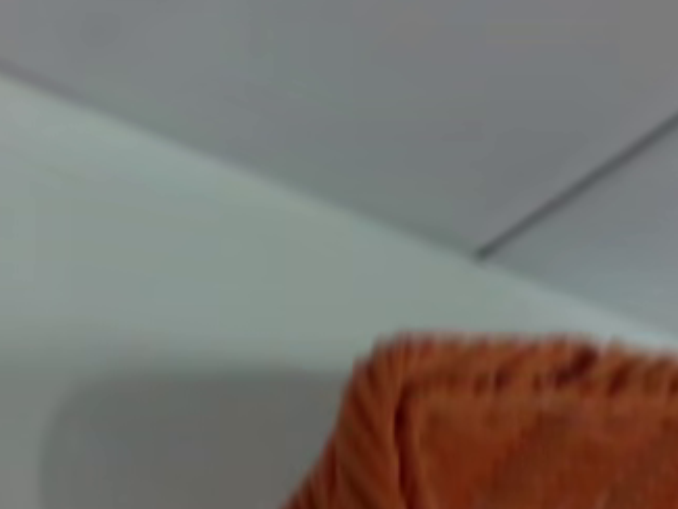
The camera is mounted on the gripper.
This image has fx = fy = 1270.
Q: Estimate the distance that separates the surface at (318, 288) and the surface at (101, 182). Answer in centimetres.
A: About 8.3 cm.
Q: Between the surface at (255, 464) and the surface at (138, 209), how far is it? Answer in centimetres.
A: About 8.1 cm.
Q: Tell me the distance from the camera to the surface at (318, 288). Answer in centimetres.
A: About 40.5 cm.
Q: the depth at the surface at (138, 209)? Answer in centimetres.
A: About 36.5 cm.
